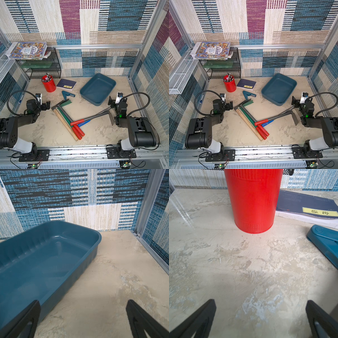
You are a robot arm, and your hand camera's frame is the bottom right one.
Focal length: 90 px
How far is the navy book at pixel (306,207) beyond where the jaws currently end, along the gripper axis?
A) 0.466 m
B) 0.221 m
B)
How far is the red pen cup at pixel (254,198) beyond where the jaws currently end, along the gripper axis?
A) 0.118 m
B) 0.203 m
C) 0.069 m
A)
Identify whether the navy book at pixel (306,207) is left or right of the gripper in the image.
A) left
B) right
B)
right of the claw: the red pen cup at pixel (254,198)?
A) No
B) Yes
A)
